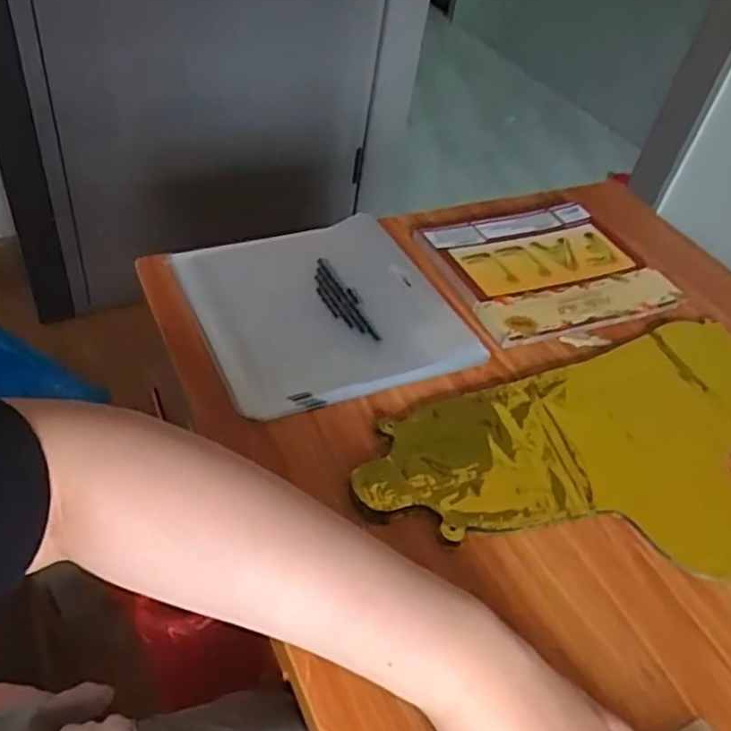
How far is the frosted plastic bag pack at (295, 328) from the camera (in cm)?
56.4
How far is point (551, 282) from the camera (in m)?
0.63
